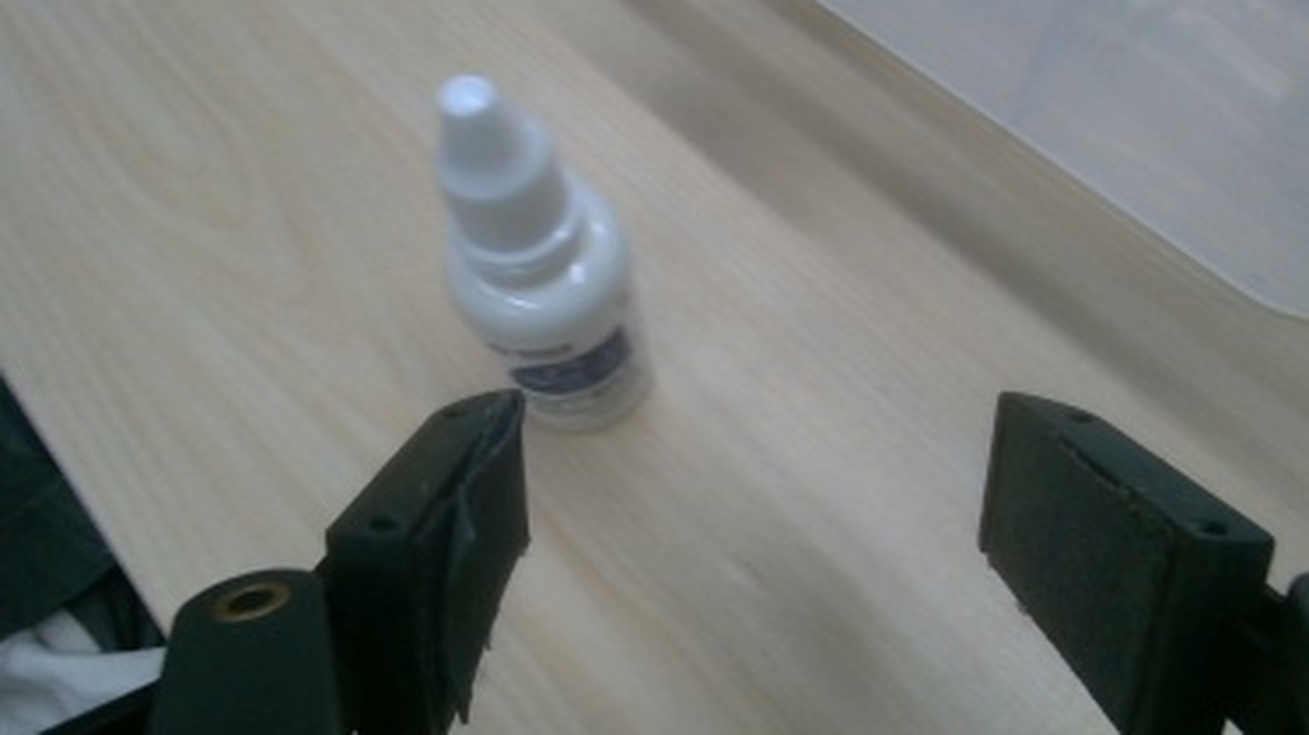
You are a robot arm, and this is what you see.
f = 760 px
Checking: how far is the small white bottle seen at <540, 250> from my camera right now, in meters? 0.112m
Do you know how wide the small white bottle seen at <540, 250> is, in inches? 1.1in
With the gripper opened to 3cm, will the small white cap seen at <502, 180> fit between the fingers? Yes
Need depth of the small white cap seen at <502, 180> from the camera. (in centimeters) 10.2cm
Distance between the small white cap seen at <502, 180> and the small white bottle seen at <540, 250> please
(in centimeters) 1.3cm
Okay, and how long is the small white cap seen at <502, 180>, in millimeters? 24mm
